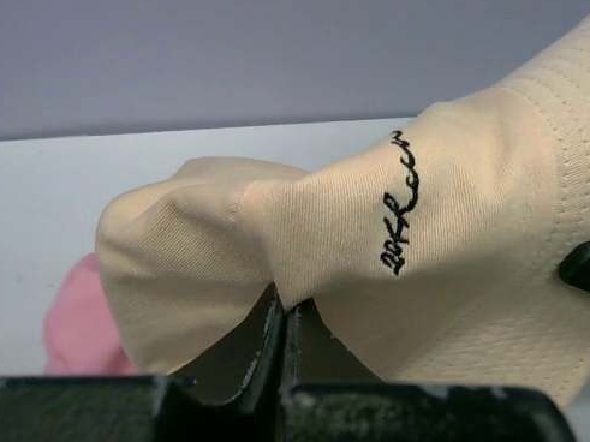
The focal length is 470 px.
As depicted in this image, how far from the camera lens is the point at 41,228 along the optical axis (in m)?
0.675

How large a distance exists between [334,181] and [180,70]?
64.1 cm

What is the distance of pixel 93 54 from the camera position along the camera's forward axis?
656 mm

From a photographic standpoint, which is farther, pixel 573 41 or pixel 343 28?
pixel 343 28

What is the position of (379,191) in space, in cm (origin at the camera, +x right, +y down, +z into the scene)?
(2.2, -0.8, 12.3)

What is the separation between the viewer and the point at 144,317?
16.3 cm

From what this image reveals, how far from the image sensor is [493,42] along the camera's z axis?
75.2 cm

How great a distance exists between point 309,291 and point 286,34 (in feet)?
2.044

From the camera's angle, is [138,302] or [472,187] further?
[138,302]

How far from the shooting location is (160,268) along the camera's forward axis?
146mm

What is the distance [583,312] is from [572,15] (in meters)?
0.757

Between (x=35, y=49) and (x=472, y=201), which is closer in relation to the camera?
(x=472, y=201)

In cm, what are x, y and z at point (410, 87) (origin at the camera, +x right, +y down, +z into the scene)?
(19.7, -22.8, 80.8)

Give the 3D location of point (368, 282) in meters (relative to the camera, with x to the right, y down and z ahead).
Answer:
(0.021, 0.017, 0.132)

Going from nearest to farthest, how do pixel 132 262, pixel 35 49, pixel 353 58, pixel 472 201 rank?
pixel 472 201, pixel 132 262, pixel 35 49, pixel 353 58

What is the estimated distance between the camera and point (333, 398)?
0.105 ft

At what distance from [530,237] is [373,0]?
0.603 metres

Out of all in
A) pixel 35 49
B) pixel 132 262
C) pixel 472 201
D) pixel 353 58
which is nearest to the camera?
pixel 472 201

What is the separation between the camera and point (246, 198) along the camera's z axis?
127mm

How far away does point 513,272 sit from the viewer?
14.5cm

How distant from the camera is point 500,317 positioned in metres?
0.157

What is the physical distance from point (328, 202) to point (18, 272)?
645mm

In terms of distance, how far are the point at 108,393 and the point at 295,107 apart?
799 millimetres
